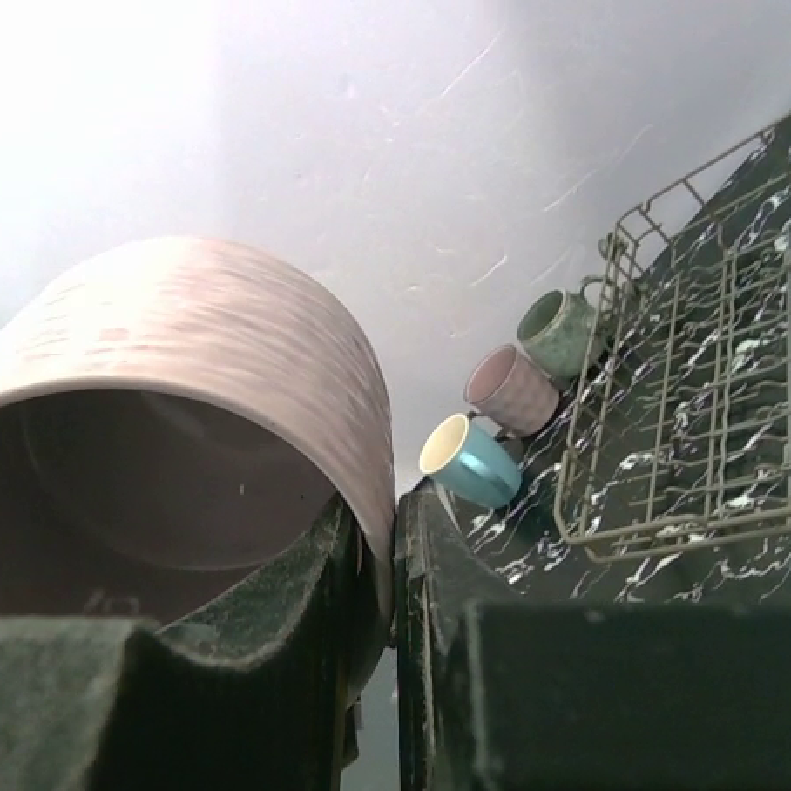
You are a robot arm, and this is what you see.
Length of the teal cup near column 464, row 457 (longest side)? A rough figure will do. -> At its longest, the teal cup near column 464, row 457 measures roughly 0.12 metres.
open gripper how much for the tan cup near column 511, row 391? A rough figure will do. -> From the image, the width of the tan cup near column 511, row 391 is estimated at 0.11 metres.
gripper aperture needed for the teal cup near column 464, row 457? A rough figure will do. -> The teal cup near column 464, row 457 is approximately 0.08 metres in width.
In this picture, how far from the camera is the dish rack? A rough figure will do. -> From the viewpoint of this photo, the dish rack is 0.57 metres away.
